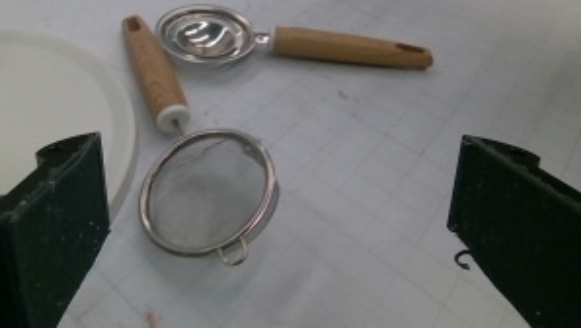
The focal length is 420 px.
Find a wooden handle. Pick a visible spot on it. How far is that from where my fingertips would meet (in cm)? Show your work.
Where the fingertips would meet: at (275, 157), depth ≈ 11.2 cm
Wooden handle: at (301, 41), depth ≈ 30.2 cm
Ahead = object depth − fingertip depth = 30.2 − 11.2 = 19.0 cm
Right of the fingertips ≈ 3.7 cm
Down from the fingertips ≈ -7.1 cm
Total distance = √(ahead² + right² + down²) = √(19.0² + 3.7² + (-7.1)²) = 20.6 cm
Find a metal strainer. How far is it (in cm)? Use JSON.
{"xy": [209, 198], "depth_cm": 22.8}
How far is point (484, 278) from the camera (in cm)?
20.8
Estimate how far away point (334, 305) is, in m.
0.193
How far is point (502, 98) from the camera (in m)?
0.304
